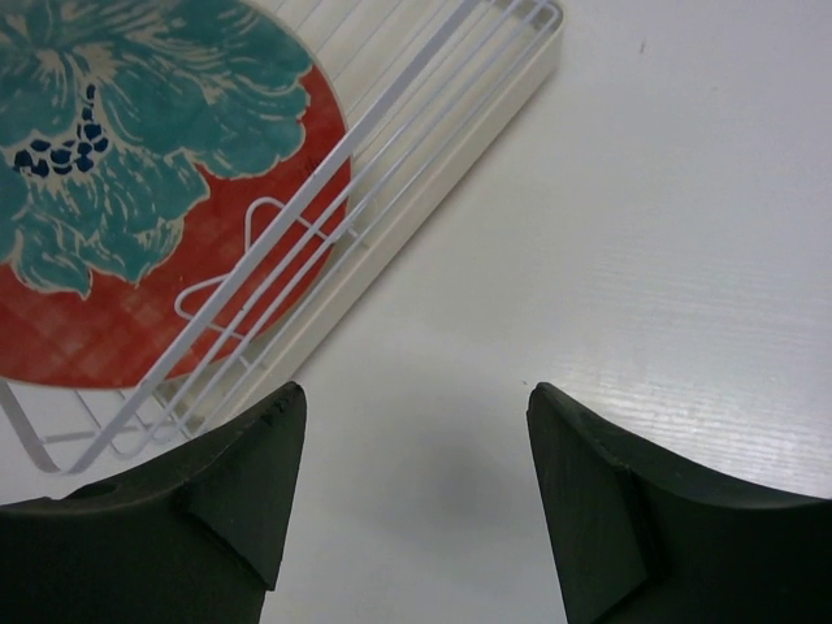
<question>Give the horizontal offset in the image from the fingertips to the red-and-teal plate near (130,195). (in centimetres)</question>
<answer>13.8 centimetres left</answer>
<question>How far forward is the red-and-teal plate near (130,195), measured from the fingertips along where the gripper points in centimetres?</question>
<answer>approx. 12.6 centimetres</answer>
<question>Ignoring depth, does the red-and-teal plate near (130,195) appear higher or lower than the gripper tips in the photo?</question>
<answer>higher</answer>
